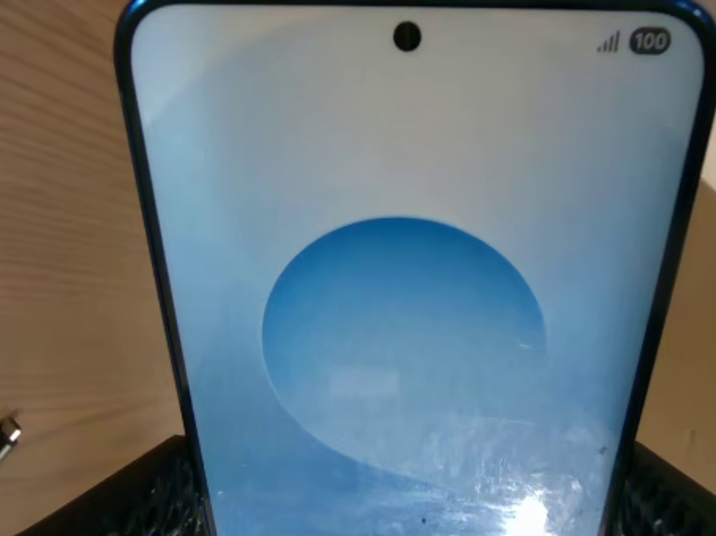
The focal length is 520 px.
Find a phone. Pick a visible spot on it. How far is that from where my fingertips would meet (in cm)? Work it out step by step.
Where the fingertips would meet: at (405, 466), depth: about 9.5 cm
Phone: at (418, 163), depth: about 6.7 cm
Ahead = object depth - fingertip depth = 6.7 - 9.5 = -2.8 cm
Right of the fingertips: about 0.2 cm
Down from the fingertips: about -4.9 cm
Distance = sqrt(ahead^2 + right^2 + down^2) = sqrt((-2.8)^2 + 0.2^2 + (-4.9)^2) = 5.6 cm
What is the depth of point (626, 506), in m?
0.086
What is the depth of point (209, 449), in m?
0.086
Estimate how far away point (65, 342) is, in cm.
20.9
